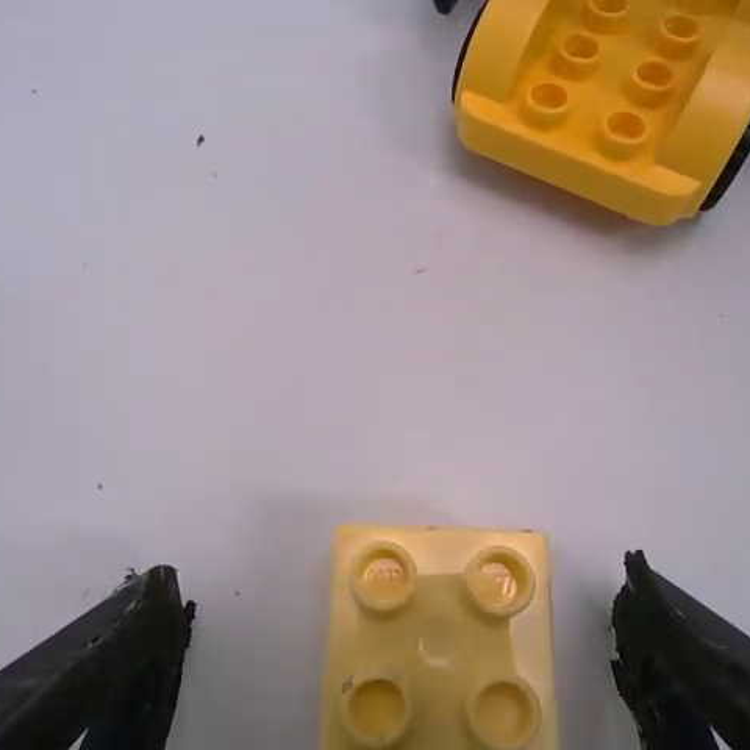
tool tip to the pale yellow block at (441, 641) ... 12mm
